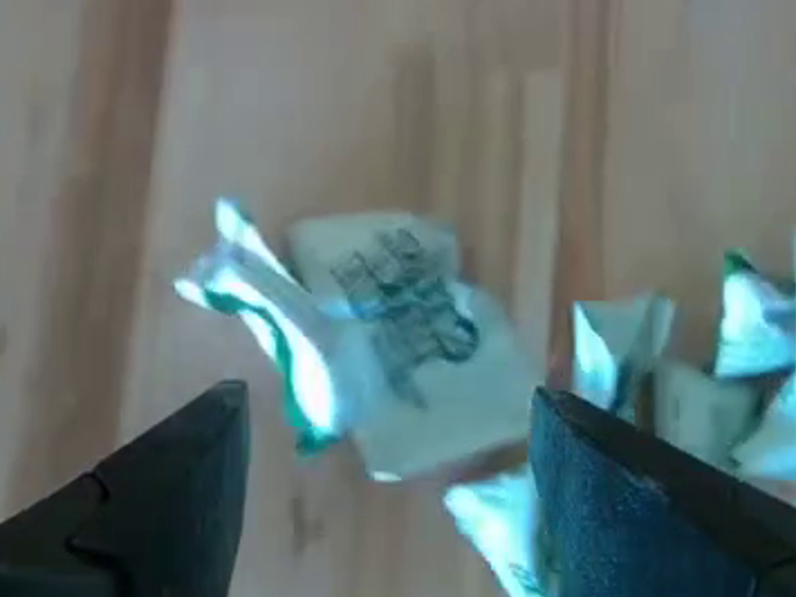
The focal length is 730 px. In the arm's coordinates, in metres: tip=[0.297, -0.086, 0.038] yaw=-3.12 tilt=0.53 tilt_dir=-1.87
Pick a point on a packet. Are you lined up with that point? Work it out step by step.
Packet: at (622, 326)
Spot straight below the gripper: (373, 423)
Offset right in the image: about 0.058 m
Offset up in the image: about 0.020 m
Image right, in the arm's axes = (cos(yaw), sin(yaw)) = (cos(-3.12), sin(-3.12)) = (-1.000, -0.022)
Image up, in the arm's axes = (-sin(yaw), cos(yaw)) = (0.022, -1.000)
Move = offset right * image right + offset up * image up = 0.058 * (-1.000, -0.022) + 0.020 * (0.022, -1.000) = (-0.058, -0.021) m
Goal = tip + move = (0.297, -0.086) + (-0.058, -0.021) = (0.239, -0.107) m
Distance to move = sqrt((-0.058)^2 + (-0.021)^2) = 0.062 m
Lined up (within 0.02 m)? 0.062 >= 0.02, so no
